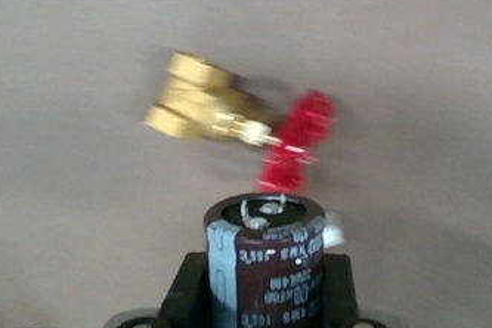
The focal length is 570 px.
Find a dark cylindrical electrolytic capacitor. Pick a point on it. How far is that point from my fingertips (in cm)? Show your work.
Where the fingertips would meet: pixel (265, 306), depth ≈ 16.4 cm
Dark cylindrical electrolytic capacitor: pixel (265, 235), depth ≈ 13.4 cm
Forward = object depth - fingertip depth = 13.4 - 16.4 = -3.0 cm
Right of the fingertips ≈ 0.2 cm
Down from the fingertips ≈ -2.8 cm
Total distance = √(forward² + right² + down²) = √((-3.0)² + 0.2² + (-2.8)²) = 4.1 cm
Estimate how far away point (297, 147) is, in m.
0.222
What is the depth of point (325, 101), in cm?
23.7
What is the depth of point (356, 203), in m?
0.270
